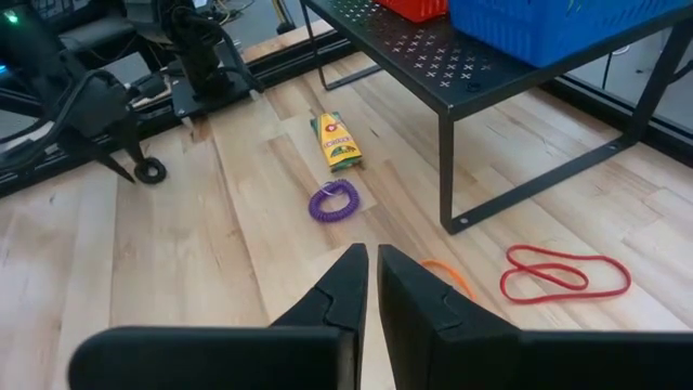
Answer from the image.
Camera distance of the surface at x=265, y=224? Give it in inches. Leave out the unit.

14.2

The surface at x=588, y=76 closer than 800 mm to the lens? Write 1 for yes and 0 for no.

1

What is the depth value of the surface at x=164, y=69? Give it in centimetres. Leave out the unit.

60.5

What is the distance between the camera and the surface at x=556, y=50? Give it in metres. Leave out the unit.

0.205

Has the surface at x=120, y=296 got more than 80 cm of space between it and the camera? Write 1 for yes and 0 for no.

0

